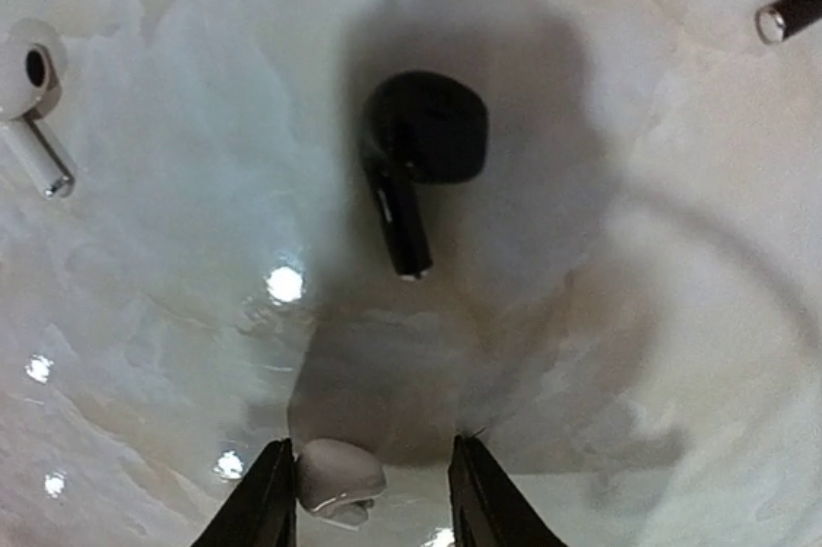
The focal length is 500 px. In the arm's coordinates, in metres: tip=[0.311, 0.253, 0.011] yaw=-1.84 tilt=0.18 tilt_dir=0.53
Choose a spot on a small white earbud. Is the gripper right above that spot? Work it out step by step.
Small white earbud: pixel (340, 476)
Spot straight below the gripper: (373, 462)
Error right in the picture ≈ -0.006 m
Error up in the picture ≈ 0.000 m
Picture right, in the arm's axes = (cos(yaw), sin(yaw)) = (cos(-1.84), sin(-1.84)) = (-0.266, -0.964)
Picture up, in the arm's axes = (-sin(yaw), cos(yaw)) = (0.964, -0.266)
Move = error right × picture right + error up × picture up = -0.006 × (-0.266, -0.964) + 0.000 × (0.964, -0.266) = (0.002, 0.006) m
New position = tip + move = (0.311, 0.253) + (0.002, 0.006) = (0.313, 0.259) m
Distance to move = √(0.002² + 0.006²) = 0.006 m
Lined up (within 0.02 m)? 0.006 < 0.02, so yes
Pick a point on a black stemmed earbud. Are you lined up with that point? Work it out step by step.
Black stemmed earbud: pixel (418, 150)
Spot straight below the gripper: (373, 462)
Error right in the picture ≈ 0.008 m
Error up in the picture ≈ 0.066 m
Picture right, in the arm's axes = (cos(yaw), sin(yaw)) = (cos(-1.84), sin(-1.84)) = (-0.266, -0.964)
Picture up, in the arm's axes = (-sin(yaw), cos(yaw)) = (0.964, -0.266)
Move = error right × picture right + error up × picture up = 0.008 × (-0.266, -0.964) + 0.066 × (0.964, -0.266) = (0.061, -0.025) m
New position = tip + move = (0.311, 0.253) + (0.061, -0.025) = (0.372, 0.228) m
Distance to move = √(0.061² + (-0.025)²) = 0.066 m
Lined up (within 0.02 m)? 0.066 ≥ 0.02, so no
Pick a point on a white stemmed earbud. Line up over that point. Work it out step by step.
White stemmed earbud: pixel (13, 92)
Spot straight below the gripper: (373, 462)
Error right in the picture ≈ -0.061 m
Error up in the picture ≈ 0.078 m
Picture right, in the arm's axes = (cos(yaw), sin(yaw)) = (cos(-1.84), sin(-1.84)) = (-0.266, -0.964)
Picture up, in the arm's axes = (-sin(yaw), cos(yaw)) = (0.964, -0.266)
Move = error right × picture right + error up × picture up = -0.061 × (-0.266, -0.964) + 0.078 × (0.964, -0.266) = (0.091, 0.038) m
New position = tip + move = (0.311, 0.253) + (0.091, 0.038) = (0.402, 0.291) m
Distance to move = √(0.091² + 0.038²) = 0.099 m
Lined up before moving (within 0.02 m)? 0.099 ≥ 0.02, so no
